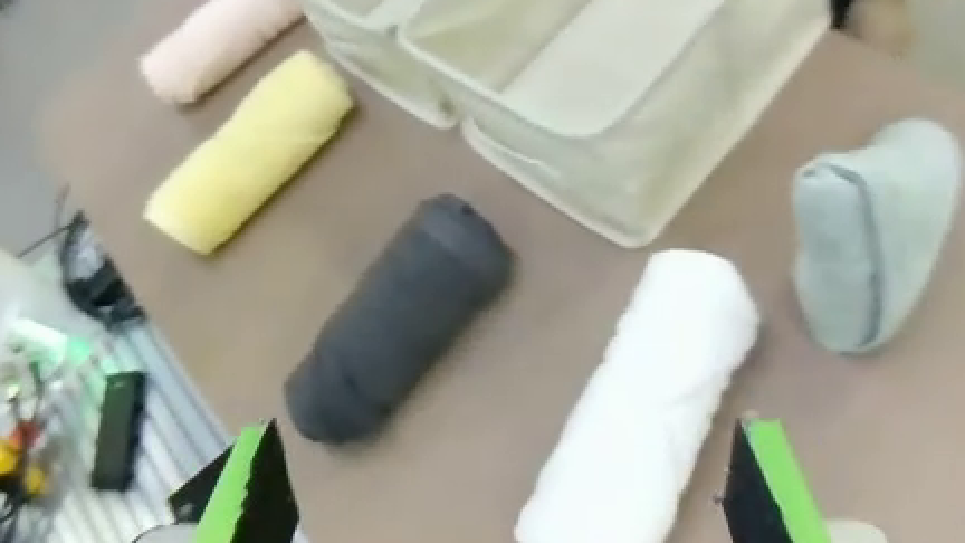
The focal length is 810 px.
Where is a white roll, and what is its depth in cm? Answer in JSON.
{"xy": [644, 416], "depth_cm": 46.8}
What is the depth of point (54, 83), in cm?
280.2
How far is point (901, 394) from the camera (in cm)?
48.3
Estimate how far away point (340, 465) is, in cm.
61.1
